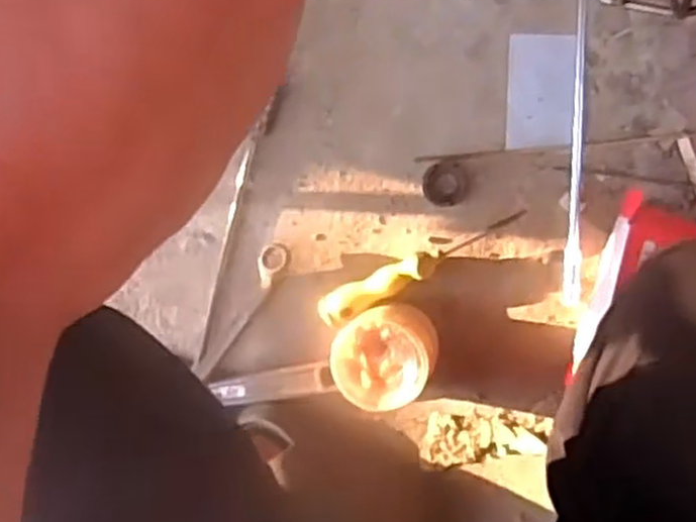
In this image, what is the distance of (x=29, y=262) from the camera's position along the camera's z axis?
0.20 metres

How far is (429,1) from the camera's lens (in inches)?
27.75

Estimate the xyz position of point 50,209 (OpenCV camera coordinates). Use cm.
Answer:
(-6.9, -1.2, 19.2)

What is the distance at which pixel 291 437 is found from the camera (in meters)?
0.76

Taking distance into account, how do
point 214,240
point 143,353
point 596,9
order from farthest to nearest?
point 214,240 → point 596,9 → point 143,353

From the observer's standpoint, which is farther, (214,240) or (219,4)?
(214,240)

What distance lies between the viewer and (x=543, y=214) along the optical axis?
2.284ft

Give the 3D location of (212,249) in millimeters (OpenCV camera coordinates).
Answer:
(-129, -12, 787)

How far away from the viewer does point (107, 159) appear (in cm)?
18.9

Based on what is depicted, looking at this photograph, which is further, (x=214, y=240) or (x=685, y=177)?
(x=214, y=240)

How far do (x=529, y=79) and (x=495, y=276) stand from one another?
0.18 meters

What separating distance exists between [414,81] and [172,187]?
529mm

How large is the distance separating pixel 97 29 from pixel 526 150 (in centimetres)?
56.5

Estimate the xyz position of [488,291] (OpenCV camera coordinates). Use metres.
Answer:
(0.130, 0.027, 0.723)

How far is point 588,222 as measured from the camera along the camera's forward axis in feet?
2.27

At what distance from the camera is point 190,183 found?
0.723 ft

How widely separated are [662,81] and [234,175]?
15.75 inches

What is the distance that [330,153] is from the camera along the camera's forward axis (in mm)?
738

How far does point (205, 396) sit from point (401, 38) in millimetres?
385

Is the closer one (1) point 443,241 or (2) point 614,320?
(2) point 614,320

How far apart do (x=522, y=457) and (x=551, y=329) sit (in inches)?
4.79

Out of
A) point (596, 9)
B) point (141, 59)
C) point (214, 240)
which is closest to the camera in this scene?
point (141, 59)

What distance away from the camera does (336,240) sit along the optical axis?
2.457ft
